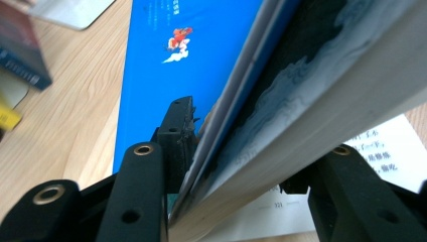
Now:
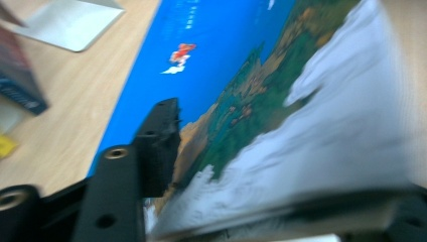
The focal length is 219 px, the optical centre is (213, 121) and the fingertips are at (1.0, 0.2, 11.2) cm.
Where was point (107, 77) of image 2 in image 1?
[107, 53]
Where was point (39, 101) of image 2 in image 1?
[43, 76]
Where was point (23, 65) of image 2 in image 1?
[32, 44]
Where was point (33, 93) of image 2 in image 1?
[38, 69]
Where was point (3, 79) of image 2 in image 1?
[3, 52]
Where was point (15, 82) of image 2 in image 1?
[17, 56]
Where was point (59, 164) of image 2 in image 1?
[57, 137]
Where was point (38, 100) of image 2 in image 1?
[42, 76]
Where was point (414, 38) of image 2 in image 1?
out of view
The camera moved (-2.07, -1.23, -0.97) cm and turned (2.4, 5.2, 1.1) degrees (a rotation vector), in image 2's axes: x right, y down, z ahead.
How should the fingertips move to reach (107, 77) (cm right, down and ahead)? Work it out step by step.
Match in image 1: (107, 53)
Lens distortion: small
Without the rotation = (107, 53) rotated by (-2.4, -5.2, -1.1) degrees = (81, 62)
Shift in x = 81 − 107 = -26 px
Pixels from centre = 81 − 213 = -132 px
Depth = (focal length × move right − pixels from centre × move ahead) / shift = (219 × (-2.07) − (-132) × (-0.97)) / (-26) = (-453.33 − 128.04) / (-26) = -581.37 / (-26) = 22.4 cm
Right of the camera = (x − centre x) × depth / focal length = (107 − 213) × 22.4 / 219 = -10.8 cm
Down from the camera = (y − centre y) × depth / focal length = (77 − 121) × 22.4 / 219 = -4.5 cm
From the fingertips = (right, down, depth) − fingertips = (-10.8, -4.5, 22.4) − (1.0, 0.2, 11.2) = (-11.8, -4.7, 11.2) cm
Would closing now pinch that exact spot? no
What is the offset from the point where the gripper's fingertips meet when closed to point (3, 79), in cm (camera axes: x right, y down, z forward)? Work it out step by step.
Match in image 1: (3, 52)
Lens distortion: small
Without the rotation = (3, 52) rotated by (-2.4, -5.2, -1.1) degrees = (-37, 60)
Shift in x = -37 − 3 = -40 px
Pixels from centre = -37 − 213 = -250 px
Depth = (focal length × move right − pixels from centre × move ahead) / shift = (219 × (-2.07) − (-250) × (-0.97)) / (-40) = (-453.33 − 242.5) / (-40) = -695.83 / (-40) = 17.4 cm
Right of the camera = (x − centre x) × depth / focal length = (3 − 213) × 17.4 / 219 = -16.7 cm
Down from the camera = (y − centre y) × depth / focal length = (79 − 121) × 17.4 / 219 = -3.3 cm
From the fingertips = (right, down, depth) − fingertips = (-16.7, -3.3, 17.4) − (1.0, 0.2, 11.2) = (-17.7, -3.5, 6.2) cm
Would closing now pinch that exact spot? no
